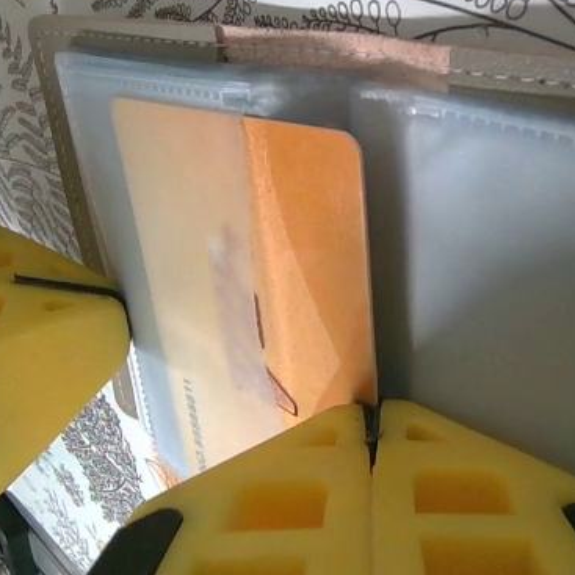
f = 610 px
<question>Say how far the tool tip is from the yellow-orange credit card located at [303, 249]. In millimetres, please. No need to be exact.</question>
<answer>31mm</answer>
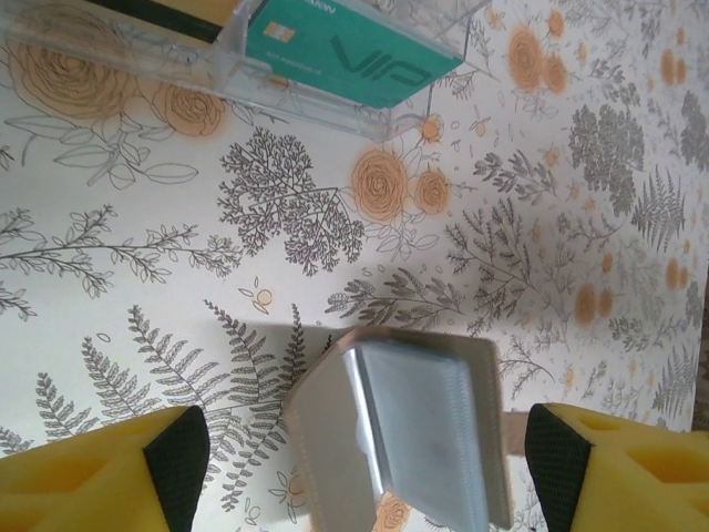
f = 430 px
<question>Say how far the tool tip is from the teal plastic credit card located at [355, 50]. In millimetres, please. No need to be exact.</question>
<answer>155mm</answer>
